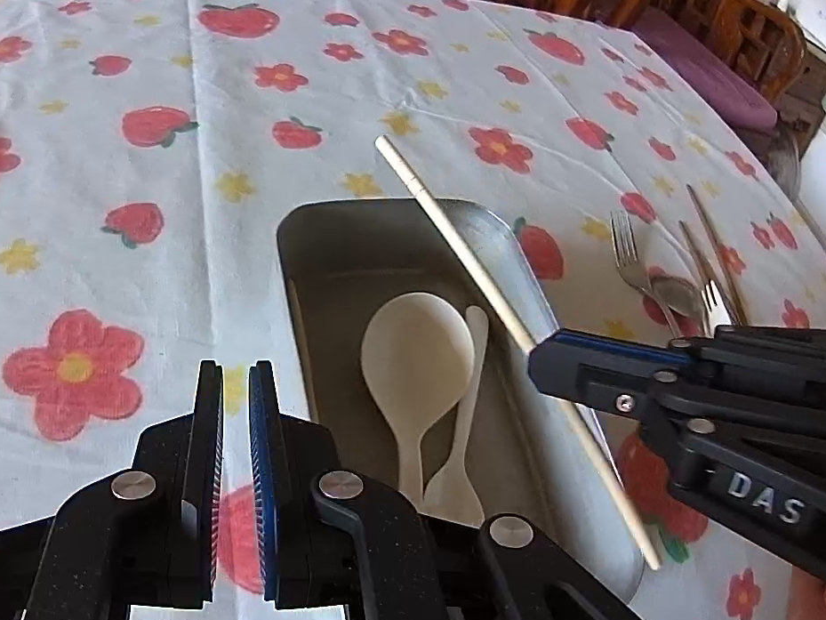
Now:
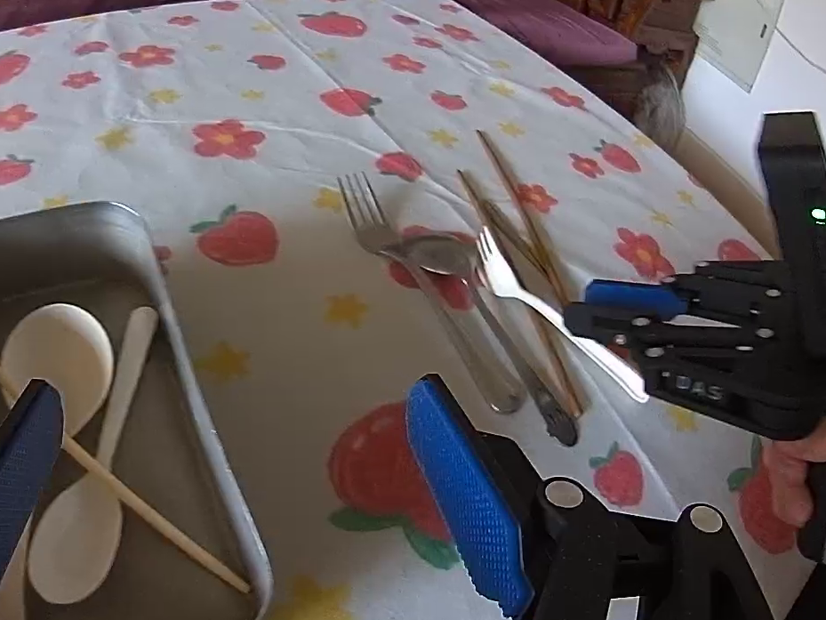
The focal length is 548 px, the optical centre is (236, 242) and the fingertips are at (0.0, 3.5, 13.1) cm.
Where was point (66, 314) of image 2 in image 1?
[431, 305]
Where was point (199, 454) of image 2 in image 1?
[530, 452]
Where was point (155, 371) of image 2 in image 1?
[486, 369]
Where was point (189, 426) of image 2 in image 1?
[521, 425]
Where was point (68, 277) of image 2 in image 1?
[396, 263]
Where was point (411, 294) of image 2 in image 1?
[661, 329]
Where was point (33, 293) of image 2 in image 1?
[359, 273]
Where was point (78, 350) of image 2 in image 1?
[447, 344]
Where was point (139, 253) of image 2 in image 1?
[490, 255]
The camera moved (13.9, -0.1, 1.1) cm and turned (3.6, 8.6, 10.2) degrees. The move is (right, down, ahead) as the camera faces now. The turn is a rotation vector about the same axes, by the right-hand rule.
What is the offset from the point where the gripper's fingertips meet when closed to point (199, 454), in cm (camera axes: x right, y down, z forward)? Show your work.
Same point in image 1: (530, 452)
Lens distortion: too large to triangulate
Estimated depth ≈ 22.5 cm
Right of the camera ≈ -1.6 cm
Down from the camera ≈ 9.2 cm
From the fingertips = (right, down, depth) - fingertips = (-1.6, 9.2, 22.5) - (0.0, 3.5, 13.1) = (-1.6, 5.7, 9.4) cm
If I closed now, would that point be between the fingertips? no
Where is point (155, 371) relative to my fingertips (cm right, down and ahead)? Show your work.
Same point in image 1: (486, 369)
Lens distortion: too large to triangulate
Estimated depth ≈ 25.6 cm
Right of the camera ≈ -3.9 cm
Down from the camera ≈ 6.2 cm
From the fingertips = (right, down, depth) - fingertips = (-3.9, 6.2, 25.6) - (0.0, 3.5, 13.1) = (-3.9, 2.7, 12.5) cm
If I closed now, would that point be between the fingertips? no
